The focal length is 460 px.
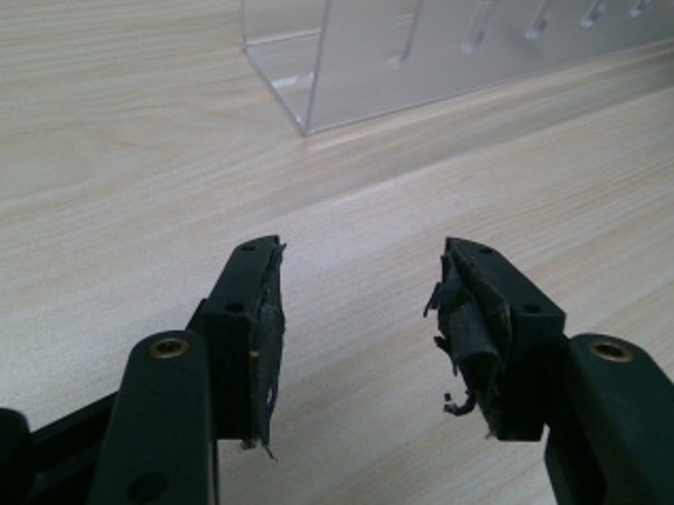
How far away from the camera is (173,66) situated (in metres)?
0.204

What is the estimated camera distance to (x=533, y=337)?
7.3 centimetres

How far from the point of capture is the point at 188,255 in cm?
15.3

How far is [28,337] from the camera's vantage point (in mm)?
129

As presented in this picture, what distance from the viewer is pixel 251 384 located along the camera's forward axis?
7.3 cm

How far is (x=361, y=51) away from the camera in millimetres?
166

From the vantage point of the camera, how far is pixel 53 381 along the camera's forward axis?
0.124 metres

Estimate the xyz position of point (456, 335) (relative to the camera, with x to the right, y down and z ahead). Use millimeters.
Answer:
(22, 15, 85)

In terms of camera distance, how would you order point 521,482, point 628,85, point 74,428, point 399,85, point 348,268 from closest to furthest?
point 74,428 < point 521,482 < point 348,268 < point 399,85 < point 628,85

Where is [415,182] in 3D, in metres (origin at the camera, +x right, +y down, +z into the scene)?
(0.033, -0.029, 0.192)

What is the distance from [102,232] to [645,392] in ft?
0.501

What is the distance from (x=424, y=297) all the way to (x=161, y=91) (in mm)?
140

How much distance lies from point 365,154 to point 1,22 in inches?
6.88

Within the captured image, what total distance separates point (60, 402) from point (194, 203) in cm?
7.7

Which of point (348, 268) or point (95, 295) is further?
point (348, 268)

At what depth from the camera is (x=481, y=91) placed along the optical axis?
0.234 m

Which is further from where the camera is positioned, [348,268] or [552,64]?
[552,64]
